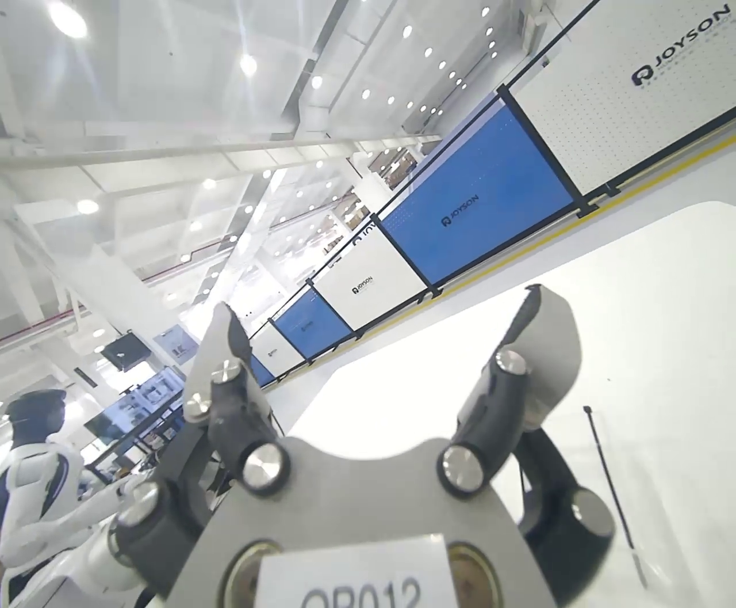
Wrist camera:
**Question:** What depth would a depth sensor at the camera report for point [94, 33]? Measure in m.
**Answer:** 3.47

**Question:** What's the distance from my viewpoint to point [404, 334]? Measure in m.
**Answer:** 2.54

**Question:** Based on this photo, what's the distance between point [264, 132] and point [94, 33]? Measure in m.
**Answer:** 3.19

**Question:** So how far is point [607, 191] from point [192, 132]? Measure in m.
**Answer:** 7.13

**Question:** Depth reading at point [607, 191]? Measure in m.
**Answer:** 1.76

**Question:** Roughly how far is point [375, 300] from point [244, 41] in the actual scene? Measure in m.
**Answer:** 5.35

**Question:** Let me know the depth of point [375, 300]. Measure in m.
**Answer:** 3.22

